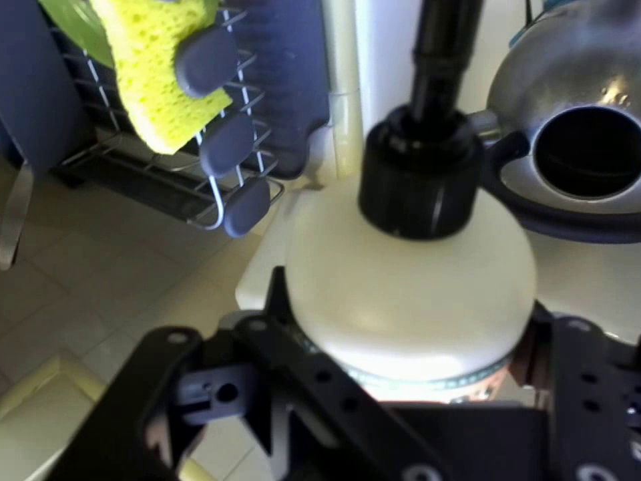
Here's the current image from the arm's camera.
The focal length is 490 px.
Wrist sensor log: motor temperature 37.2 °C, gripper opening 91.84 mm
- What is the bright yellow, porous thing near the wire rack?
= It is a sponge.
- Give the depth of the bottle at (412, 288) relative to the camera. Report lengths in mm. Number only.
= 119
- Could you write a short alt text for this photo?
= A black gripper closes around a pale bottle with a black pump top, with a dish rack and a shiny metal vessel nearby.
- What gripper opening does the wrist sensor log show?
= The log shows a gripper opening of 91.84 mm.
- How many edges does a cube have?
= Twelve edges
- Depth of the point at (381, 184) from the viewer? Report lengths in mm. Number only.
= 116
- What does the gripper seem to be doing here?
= It seems to be grasping a pump bottle to pick it up or put it down.
